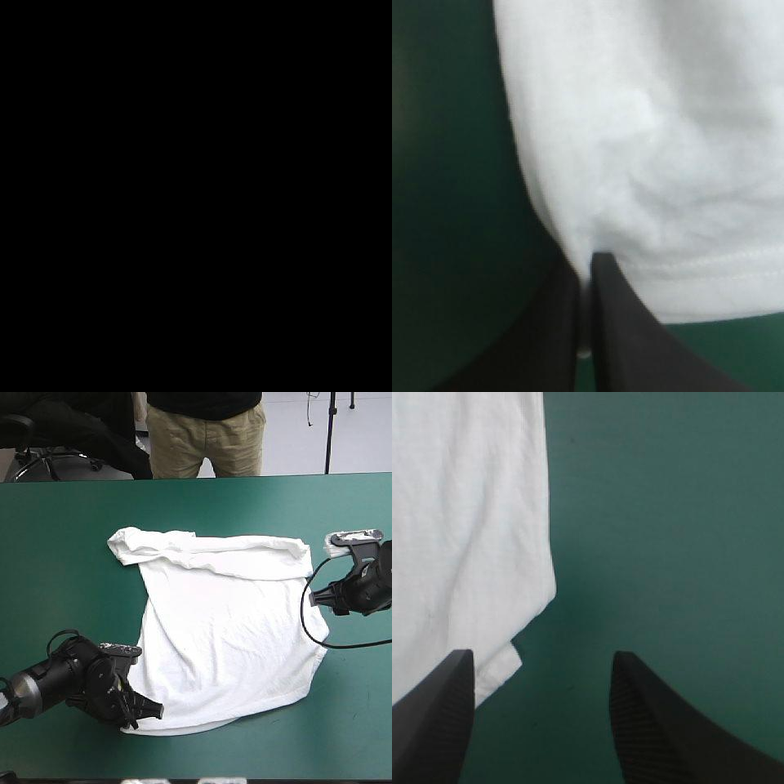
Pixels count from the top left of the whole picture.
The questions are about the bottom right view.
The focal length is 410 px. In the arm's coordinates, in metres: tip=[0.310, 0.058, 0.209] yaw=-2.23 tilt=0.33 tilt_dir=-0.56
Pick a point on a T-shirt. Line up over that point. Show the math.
T-shirt: pixel (398, 542)
Where the gripper would land: (546, 617)
Gap right in the image ≈ -0.091 m
Gap up in the image ≈ 0.044 m
Image right, in the arm's axes = (cos(yaw), sin(yaw)) = (cos(-2.23), sin(-2.23)) = (-0.612, -0.790)
Image up, in the arm's axes = (-sin(yaw), cos(yaw)) = (0.790, -0.612)
Move = gap right * image right + gap up * image up = -0.091 * (-0.612, -0.790) + 0.044 * (0.790, -0.612) = (0.090, 0.045) m
New position = tip + move = (0.310, 0.058) + (0.090, 0.045) = (0.400, 0.103) m
Distance to move = sqrt(0.090^2 + 0.045^2) = 0.101 m
Lined up already (within 0.02 m)? 0.101 >= 0.02, so no
